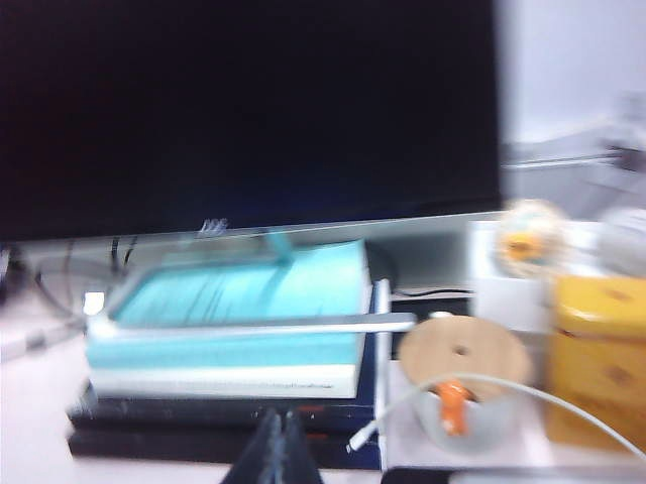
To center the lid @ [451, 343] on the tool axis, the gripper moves 11 cm to the right and 20 cm down.
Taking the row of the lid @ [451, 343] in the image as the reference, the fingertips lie below it.
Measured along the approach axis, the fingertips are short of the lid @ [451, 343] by 23 cm.
